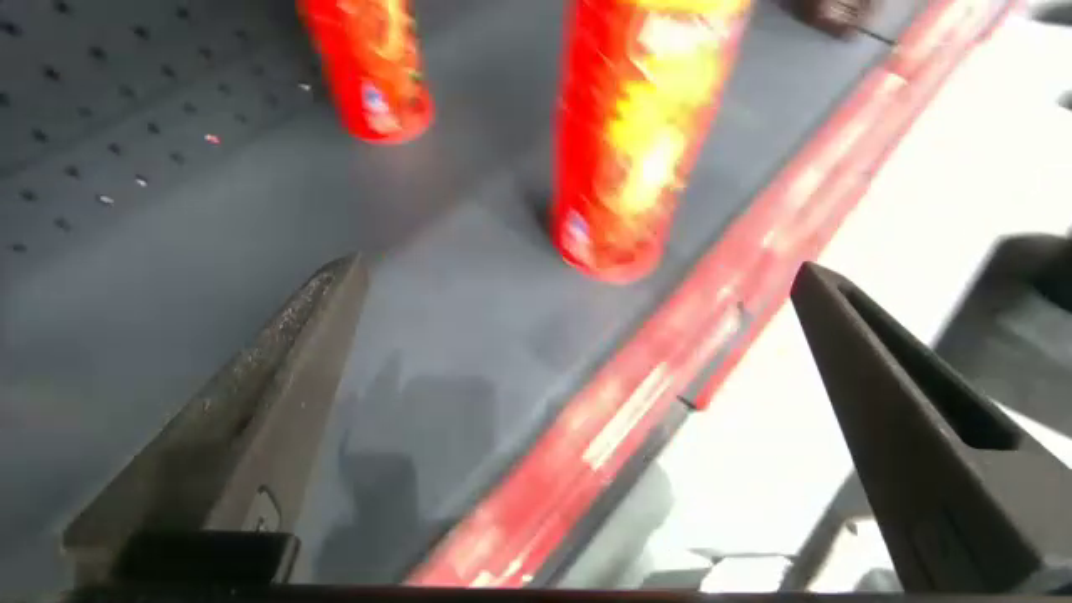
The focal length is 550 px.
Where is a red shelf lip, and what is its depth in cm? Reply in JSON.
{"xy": [496, 546], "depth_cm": 25.5}
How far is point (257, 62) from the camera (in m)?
0.358
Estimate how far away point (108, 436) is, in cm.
26.5
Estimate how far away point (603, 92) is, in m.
0.231
